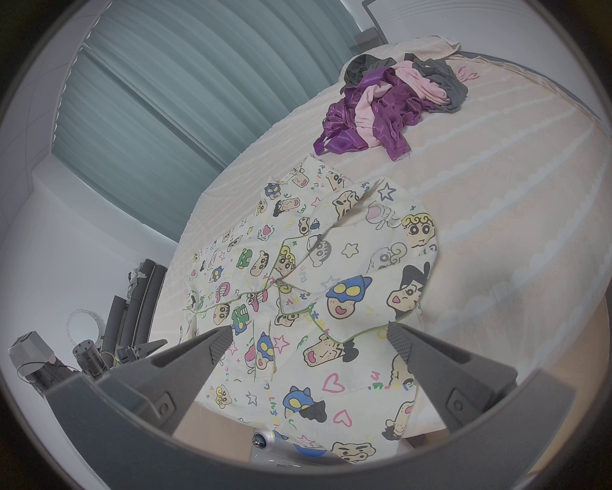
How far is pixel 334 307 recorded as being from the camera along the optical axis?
0.525ft

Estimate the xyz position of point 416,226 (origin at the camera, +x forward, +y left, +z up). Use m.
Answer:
(0.151, -0.115, 0.020)

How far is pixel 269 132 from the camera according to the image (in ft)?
3.064

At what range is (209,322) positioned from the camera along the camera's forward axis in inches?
11.71

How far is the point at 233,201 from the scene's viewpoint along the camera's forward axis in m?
0.599

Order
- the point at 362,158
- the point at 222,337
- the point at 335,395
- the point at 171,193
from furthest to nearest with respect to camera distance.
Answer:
the point at 171,193 → the point at 362,158 → the point at 335,395 → the point at 222,337

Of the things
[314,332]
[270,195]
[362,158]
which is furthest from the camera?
[270,195]

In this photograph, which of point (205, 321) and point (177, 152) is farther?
point (177, 152)

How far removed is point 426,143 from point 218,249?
53.9 centimetres

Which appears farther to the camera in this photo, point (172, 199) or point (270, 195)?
point (172, 199)

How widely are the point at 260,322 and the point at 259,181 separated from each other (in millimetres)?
460

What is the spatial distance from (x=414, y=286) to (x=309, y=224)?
179 mm

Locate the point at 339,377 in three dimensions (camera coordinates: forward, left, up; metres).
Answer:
(0.133, -0.034, -0.129)

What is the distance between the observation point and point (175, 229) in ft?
6.456

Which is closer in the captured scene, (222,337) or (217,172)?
(222,337)

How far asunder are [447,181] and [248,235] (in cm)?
38.5

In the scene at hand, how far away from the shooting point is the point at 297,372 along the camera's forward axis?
0.159m

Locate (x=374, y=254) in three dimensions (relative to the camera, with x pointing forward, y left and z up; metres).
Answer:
(0.176, -0.077, -0.011)

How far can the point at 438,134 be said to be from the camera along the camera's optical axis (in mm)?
203

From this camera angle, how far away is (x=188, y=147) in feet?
4.021

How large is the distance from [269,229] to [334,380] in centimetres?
27.2

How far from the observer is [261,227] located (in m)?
0.352

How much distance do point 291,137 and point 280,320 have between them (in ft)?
2.119
